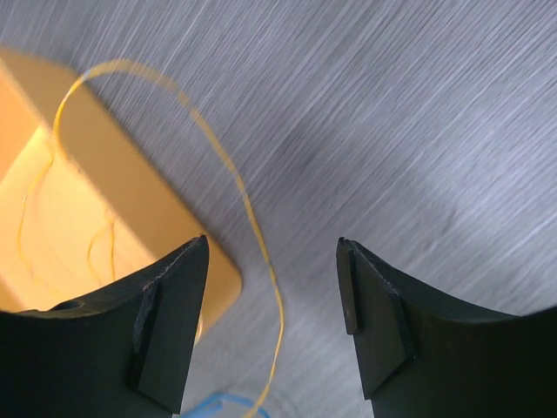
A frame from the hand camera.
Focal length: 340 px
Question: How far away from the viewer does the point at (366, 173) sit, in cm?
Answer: The depth is 19.2 centimetres.

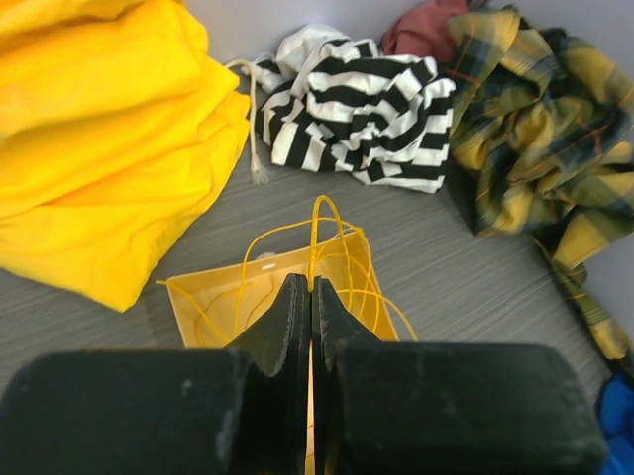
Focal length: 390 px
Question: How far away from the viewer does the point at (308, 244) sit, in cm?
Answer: The depth is 42.7 centimetres.

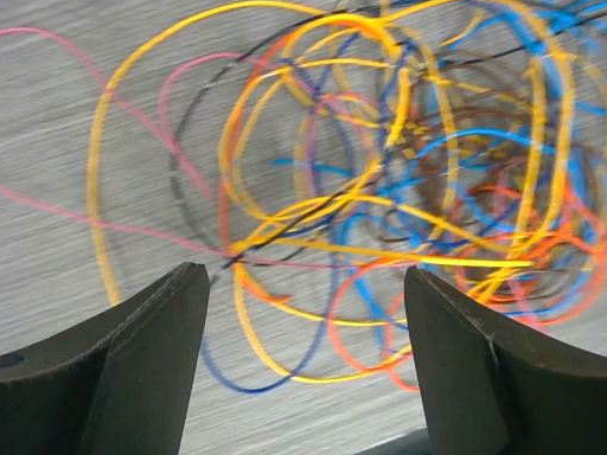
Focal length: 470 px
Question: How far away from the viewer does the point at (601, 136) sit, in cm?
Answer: The depth is 25.0 centimetres.

